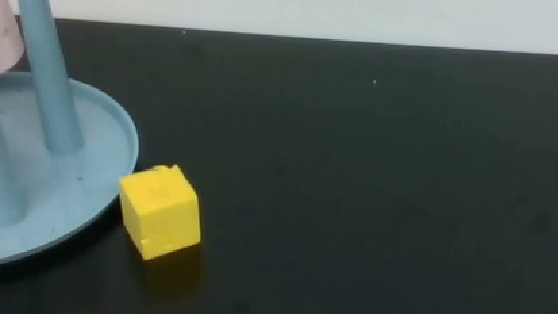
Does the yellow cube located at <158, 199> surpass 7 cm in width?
nope

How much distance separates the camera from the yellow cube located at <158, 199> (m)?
The camera is 0.440 m from the yellow cube located at <158, 199>.

